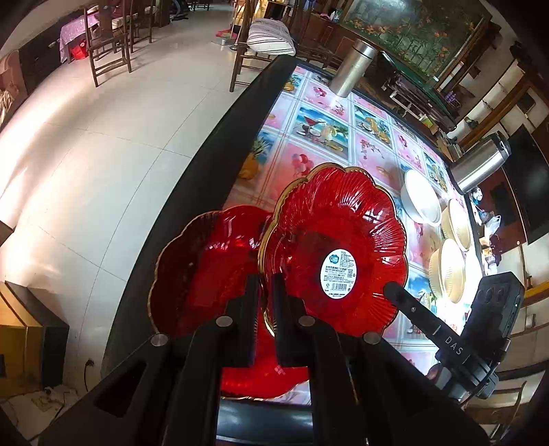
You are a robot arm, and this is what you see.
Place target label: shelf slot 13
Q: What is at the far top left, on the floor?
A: A wooden chair.
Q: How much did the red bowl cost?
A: Can't tell from the photo.
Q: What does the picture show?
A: A black gripper reaches toward shiny red scalloped dishes on a table with a colorful patterned cover, with cream bowls and silver containers nearby and a tiled floor to the left.
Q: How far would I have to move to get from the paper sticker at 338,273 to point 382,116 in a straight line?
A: 600 millimeters
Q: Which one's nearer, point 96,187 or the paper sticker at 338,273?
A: The paper sticker at 338,273
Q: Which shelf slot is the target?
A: The target is shelf slot 13.
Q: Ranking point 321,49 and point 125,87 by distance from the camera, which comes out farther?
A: Point 321,49
